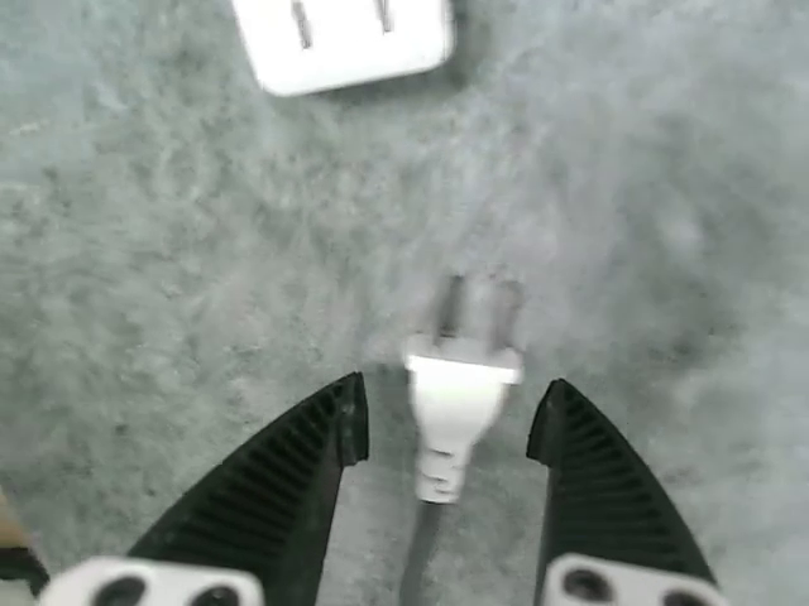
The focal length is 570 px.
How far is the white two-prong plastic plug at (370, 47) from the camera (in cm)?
8.9
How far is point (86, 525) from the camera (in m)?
0.149
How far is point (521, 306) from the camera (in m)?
0.128
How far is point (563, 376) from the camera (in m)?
0.137
